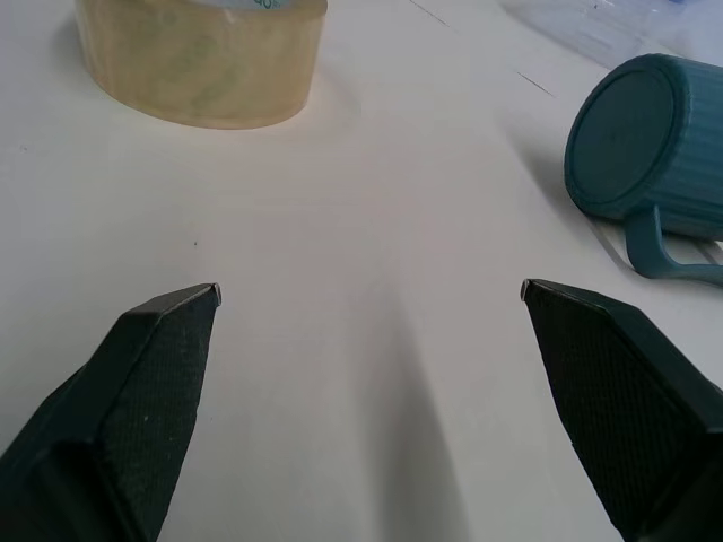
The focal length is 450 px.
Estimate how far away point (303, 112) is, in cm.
22.0
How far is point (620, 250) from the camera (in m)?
0.22
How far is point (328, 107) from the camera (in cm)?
23.0
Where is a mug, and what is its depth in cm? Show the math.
Position in the image: (655, 148)
Opposite edges: (643, 55), (643, 276)
Size in the image = 276 - 55 = 221 px
Physical size ~ 10.1 cm
Depth = focal length * physical size / size in the image = 450 * 10.1 / 221 = 20.6 cm
